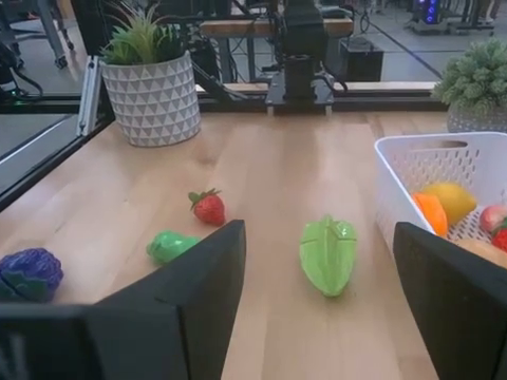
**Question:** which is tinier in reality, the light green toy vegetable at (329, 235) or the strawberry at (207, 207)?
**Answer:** the strawberry

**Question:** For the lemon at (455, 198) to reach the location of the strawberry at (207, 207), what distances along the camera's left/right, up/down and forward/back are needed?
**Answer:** left 246 millimetres, down 10 millimetres, forward 30 millimetres

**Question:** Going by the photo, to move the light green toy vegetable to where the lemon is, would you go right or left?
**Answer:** right

